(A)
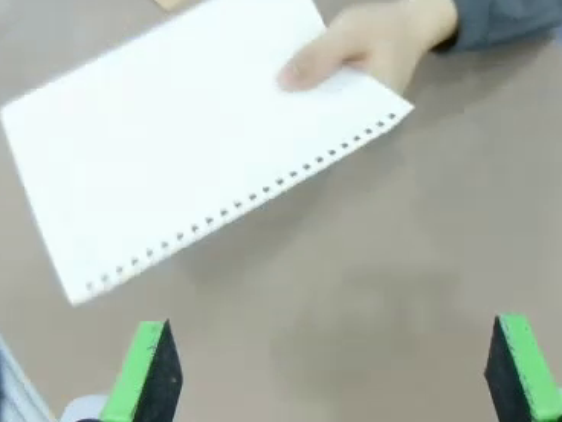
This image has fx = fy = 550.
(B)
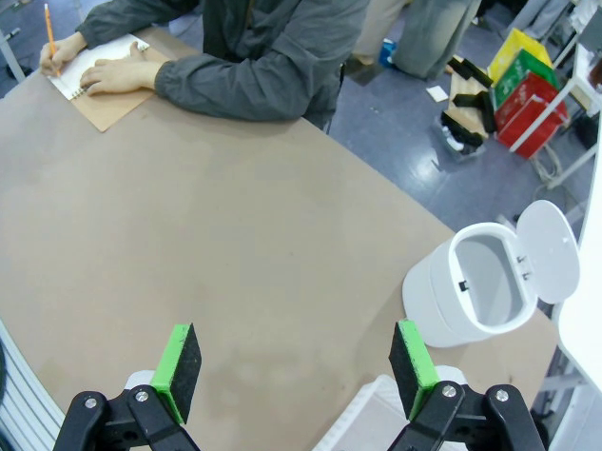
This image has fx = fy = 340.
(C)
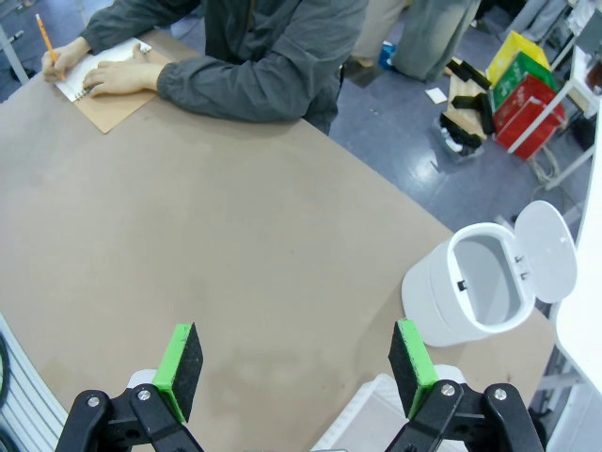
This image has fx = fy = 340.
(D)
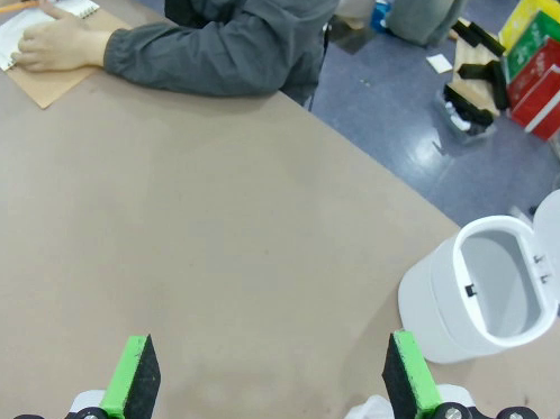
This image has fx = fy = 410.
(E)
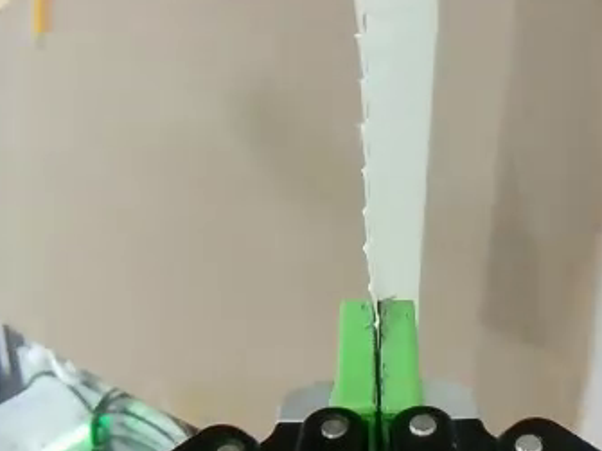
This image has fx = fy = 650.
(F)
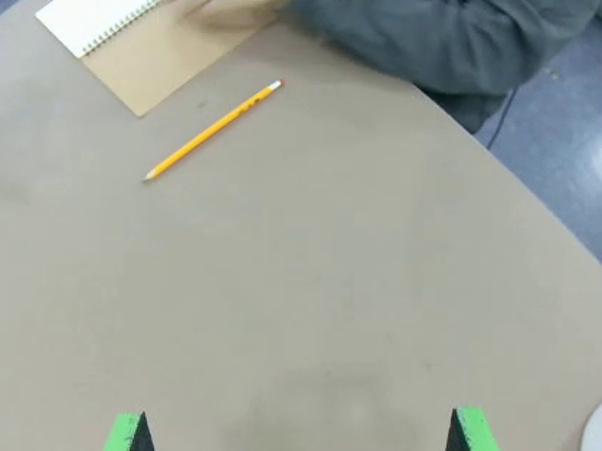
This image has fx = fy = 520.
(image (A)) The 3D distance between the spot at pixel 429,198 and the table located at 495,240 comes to 6.6 centimeters.
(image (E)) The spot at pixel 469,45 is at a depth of 32.5 centimeters.
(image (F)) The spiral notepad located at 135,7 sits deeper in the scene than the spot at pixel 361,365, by 17.1 centimeters.
